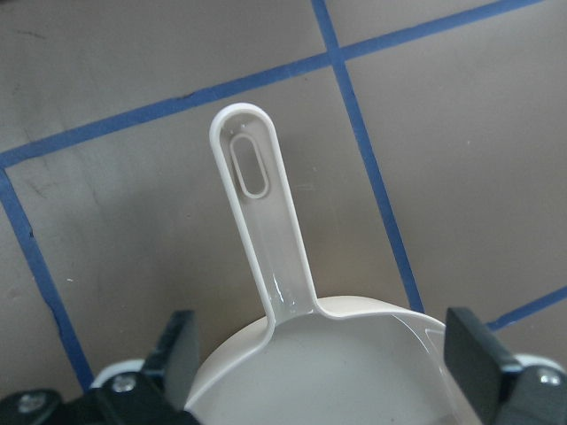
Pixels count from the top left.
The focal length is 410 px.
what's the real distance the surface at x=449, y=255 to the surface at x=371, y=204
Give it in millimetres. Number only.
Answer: 77
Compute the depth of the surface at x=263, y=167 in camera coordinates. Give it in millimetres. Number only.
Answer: 291
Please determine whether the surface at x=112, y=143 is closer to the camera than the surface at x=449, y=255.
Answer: yes
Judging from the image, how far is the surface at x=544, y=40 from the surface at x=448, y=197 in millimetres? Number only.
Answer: 148
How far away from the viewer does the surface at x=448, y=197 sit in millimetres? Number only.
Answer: 320
